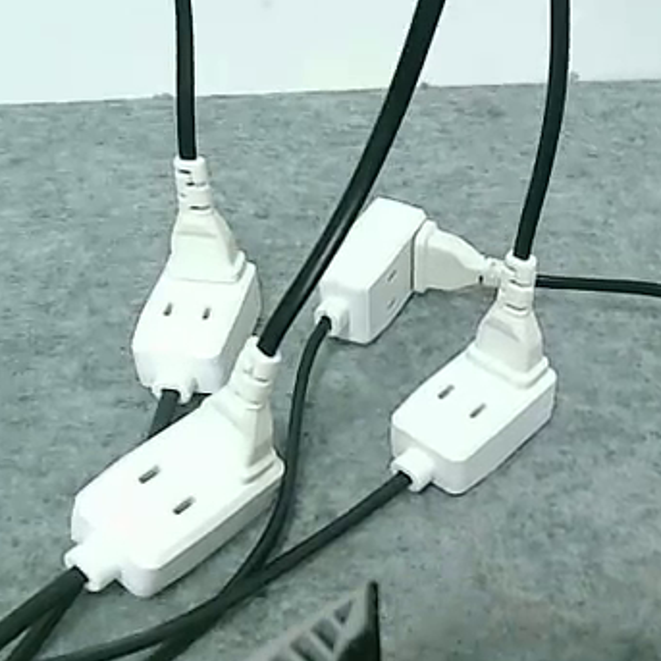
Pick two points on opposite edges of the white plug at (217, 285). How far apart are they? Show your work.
Real size ≈ 2.6 cm
Edges: (162, 272), (259, 295)
Size in pixels = √((259 − 162)² + (295 − 272)²) = 100 px
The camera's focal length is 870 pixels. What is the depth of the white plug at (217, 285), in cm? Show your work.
Distance from the camera = focal length × real size ÷ size in pixels = 870 × 2.6 ÷ 100 = 22.6 cm
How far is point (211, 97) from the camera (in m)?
0.321
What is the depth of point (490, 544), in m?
0.203
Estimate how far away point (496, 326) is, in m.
0.216
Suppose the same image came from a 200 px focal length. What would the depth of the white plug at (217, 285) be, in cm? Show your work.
Distance from the camera = focal length × real size ÷ size in pixels = 200 × 2.6 ÷ 100 = 5.2 cm
